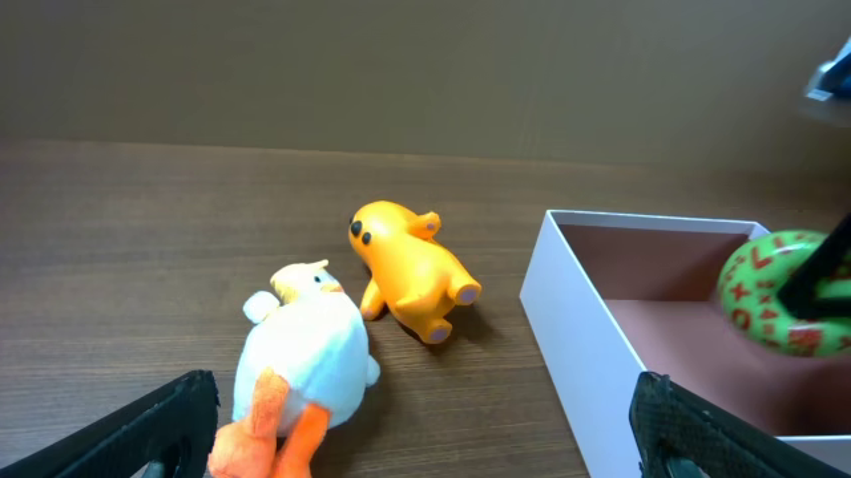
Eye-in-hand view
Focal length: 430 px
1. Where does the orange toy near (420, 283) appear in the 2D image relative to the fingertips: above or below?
In the 2D image, the orange toy near (420, 283) is above the fingertips.
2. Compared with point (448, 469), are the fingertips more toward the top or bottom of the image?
The fingertips are nearer the top of the image than point (448, 469).
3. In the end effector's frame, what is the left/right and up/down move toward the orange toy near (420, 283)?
The gripper should go 0.4 cm left and 9.0 cm down.
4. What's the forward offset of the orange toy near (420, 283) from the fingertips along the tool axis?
About 19.1 cm, forward only.
